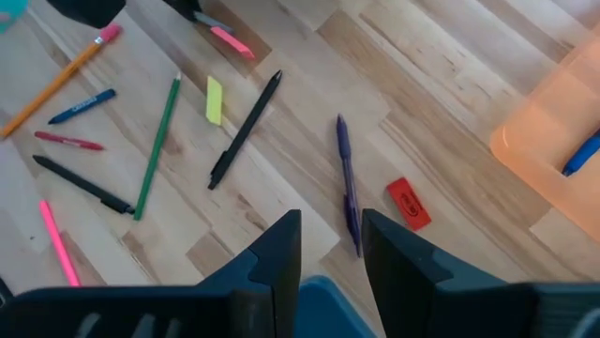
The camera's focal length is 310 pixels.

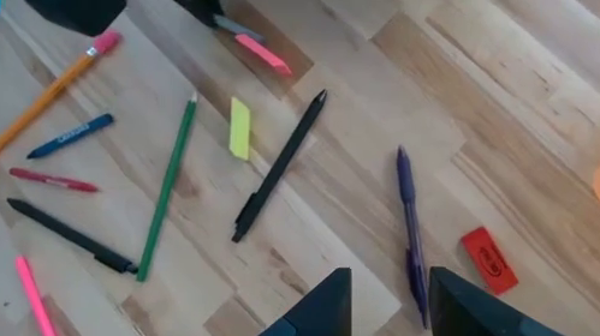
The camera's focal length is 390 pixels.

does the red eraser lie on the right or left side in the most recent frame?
right
